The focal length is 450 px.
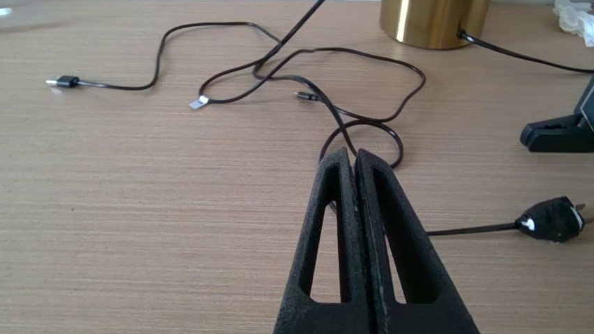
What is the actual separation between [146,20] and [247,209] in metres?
0.323

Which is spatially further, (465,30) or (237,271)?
(465,30)

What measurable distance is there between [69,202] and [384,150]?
26.1 centimetres

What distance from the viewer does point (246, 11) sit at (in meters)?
0.574

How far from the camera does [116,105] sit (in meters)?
0.445

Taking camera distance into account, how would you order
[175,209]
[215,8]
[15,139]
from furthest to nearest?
[215,8], [15,139], [175,209]

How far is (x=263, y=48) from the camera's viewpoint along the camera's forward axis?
0.515 meters

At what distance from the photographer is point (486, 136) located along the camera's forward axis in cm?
41.5

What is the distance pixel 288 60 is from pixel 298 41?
41 millimetres

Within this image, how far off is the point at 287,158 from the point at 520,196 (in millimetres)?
195

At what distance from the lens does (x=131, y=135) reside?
0.416 metres

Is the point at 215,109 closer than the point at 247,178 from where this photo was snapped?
No

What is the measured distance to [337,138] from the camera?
412 mm

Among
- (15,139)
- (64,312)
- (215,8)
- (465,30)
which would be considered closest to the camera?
(64,312)

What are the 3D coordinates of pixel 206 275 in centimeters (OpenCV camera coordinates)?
(-6.3, 7.5, 31.7)

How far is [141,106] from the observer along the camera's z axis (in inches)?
17.52

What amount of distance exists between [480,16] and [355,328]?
500 mm

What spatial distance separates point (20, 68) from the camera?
0.490m

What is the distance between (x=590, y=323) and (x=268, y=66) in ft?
1.205

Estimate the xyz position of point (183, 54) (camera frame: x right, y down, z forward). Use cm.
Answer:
(-12.5, -12.3, 50.6)

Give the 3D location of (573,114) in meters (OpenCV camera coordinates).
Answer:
(0.250, -0.047, 0.405)

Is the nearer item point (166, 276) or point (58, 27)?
point (166, 276)

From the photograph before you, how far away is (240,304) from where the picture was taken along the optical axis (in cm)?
30.2
